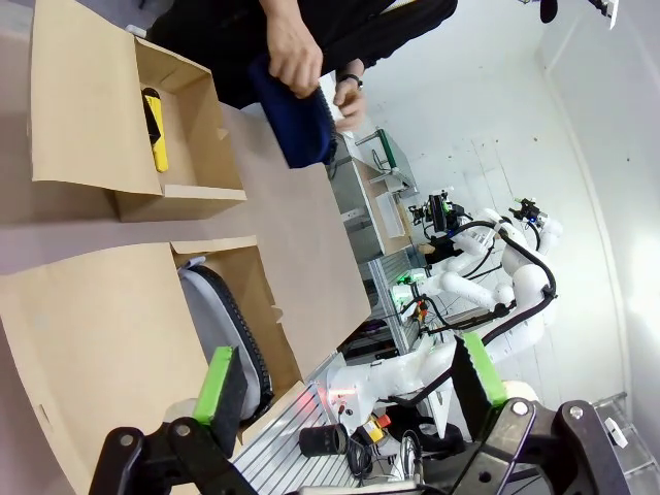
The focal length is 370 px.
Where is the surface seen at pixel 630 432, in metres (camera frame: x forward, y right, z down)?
(2.416, 2.867, 1.714)

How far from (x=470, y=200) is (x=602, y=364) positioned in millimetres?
2034

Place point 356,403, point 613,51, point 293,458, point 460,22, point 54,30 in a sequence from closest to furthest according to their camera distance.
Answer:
point 54,30 → point 293,458 → point 356,403 → point 613,51 → point 460,22

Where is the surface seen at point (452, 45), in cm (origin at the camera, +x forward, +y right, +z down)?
(263.4, 100.1, -169.9)

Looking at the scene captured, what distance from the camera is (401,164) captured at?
2.434m

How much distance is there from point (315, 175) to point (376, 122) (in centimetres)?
260.6

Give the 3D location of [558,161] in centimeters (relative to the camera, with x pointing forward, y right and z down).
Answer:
(282.9, 202.8, -81.4)

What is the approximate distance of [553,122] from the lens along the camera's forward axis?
2822 millimetres

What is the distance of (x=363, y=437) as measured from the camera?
109.1 centimetres

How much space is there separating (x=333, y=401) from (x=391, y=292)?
1.030 metres

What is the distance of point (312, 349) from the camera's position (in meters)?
0.785

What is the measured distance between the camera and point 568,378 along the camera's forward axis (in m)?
2.862

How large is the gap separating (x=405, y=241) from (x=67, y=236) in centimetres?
218.9

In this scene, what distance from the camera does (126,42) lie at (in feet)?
1.190

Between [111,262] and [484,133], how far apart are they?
3.383m

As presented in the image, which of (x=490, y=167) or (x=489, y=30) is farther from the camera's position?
(x=490, y=167)

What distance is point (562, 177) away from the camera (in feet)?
9.260

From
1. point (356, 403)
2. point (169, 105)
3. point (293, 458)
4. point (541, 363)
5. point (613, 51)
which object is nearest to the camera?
point (169, 105)

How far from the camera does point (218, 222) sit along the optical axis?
24.50 inches

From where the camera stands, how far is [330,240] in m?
1.075

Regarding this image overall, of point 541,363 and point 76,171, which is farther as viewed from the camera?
point 541,363

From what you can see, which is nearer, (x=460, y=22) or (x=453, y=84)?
(x=460, y=22)

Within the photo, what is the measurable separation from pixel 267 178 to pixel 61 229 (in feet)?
1.774
